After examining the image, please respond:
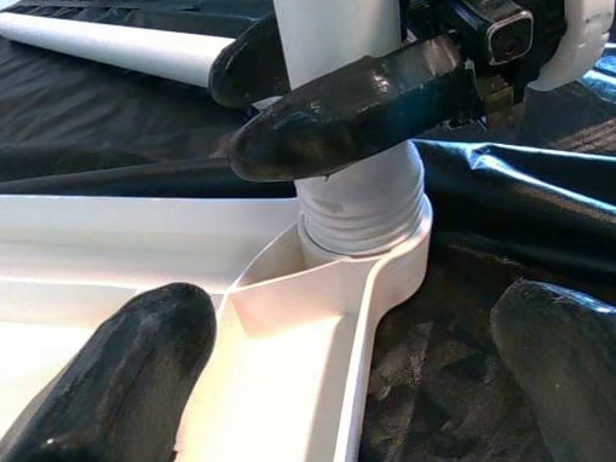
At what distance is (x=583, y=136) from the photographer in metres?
0.243

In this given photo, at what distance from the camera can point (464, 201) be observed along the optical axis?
207 mm

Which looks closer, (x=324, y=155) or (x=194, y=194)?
(x=324, y=155)

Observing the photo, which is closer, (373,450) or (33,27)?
(373,450)

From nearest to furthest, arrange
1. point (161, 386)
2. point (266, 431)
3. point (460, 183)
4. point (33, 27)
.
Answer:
point (161, 386) < point (266, 431) < point (460, 183) < point (33, 27)

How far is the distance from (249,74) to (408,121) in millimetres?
85

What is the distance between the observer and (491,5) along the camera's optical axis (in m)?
0.122

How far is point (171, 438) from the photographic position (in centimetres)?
8.1

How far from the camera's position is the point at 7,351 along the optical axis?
18.9 centimetres

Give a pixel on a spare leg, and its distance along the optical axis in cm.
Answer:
[105, 45], 34.3 cm

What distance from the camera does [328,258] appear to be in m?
0.178

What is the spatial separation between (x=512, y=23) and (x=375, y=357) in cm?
11.8

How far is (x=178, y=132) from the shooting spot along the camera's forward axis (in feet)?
0.940

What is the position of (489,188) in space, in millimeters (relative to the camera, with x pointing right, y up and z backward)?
(76, 18, -203)

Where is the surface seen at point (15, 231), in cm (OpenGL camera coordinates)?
(-13.4, 0.0, -22.6)

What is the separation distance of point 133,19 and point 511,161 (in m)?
0.366

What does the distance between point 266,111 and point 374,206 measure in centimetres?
5.7

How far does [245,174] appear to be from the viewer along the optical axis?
5.15 inches
